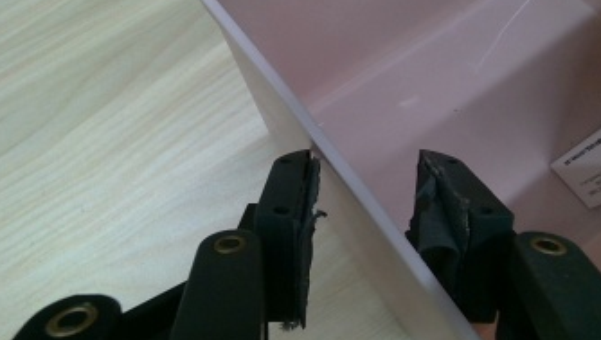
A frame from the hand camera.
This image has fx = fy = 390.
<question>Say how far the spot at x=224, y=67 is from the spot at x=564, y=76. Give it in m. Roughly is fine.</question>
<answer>0.20 m</answer>
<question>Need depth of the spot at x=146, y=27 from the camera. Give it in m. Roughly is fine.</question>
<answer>0.25 m</answer>
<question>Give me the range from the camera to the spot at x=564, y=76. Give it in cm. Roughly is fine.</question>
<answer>21 cm</answer>
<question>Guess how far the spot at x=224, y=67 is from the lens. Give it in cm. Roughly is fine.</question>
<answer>24 cm</answer>
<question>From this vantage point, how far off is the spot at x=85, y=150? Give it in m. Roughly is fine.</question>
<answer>0.23 m</answer>
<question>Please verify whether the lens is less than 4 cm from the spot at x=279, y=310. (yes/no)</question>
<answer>no</answer>
